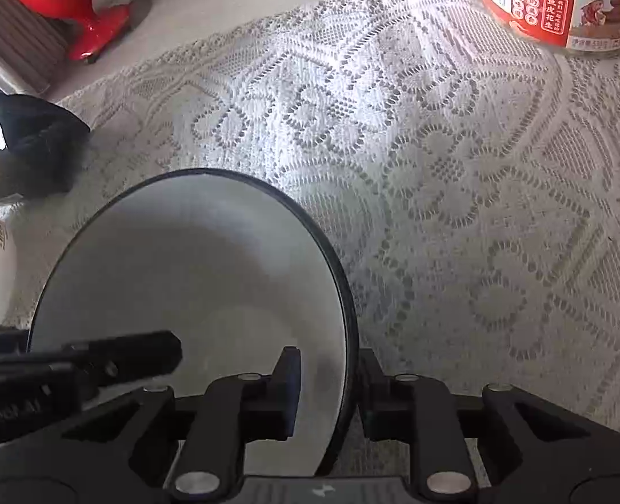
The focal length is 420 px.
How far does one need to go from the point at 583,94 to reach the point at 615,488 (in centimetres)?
22.8

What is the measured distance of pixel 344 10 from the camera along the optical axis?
10.85 inches

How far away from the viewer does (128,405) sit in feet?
0.259

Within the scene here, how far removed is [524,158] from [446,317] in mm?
93

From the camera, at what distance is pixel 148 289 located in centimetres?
15.6

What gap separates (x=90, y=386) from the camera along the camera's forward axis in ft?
0.439

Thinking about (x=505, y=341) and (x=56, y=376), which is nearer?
(x=56, y=376)

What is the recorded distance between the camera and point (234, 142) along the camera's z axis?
0.833 feet

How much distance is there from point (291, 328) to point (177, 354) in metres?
0.046

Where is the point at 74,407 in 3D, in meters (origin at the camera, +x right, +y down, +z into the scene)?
(-0.073, 0.048, 0.111)

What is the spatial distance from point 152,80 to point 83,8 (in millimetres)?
1121

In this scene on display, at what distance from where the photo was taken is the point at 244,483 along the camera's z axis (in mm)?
57

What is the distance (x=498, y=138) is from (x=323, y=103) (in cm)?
10.5

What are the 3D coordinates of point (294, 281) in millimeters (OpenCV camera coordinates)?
(-5, 10, 139)

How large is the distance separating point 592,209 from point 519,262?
0.050m

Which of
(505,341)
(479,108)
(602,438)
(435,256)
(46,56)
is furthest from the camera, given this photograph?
(46,56)

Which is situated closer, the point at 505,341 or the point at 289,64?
the point at 505,341

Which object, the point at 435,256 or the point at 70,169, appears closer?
the point at 435,256

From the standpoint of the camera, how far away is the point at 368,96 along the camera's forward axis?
236mm

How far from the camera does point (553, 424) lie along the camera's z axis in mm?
68

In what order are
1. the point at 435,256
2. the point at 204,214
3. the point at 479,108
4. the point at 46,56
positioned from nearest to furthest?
the point at 204,214 → the point at 435,256 → the point at 479,108 → the point at 46,56

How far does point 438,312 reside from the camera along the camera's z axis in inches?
7.12

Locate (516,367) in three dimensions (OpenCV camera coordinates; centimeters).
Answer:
(8.7, 4.9, 16.2)
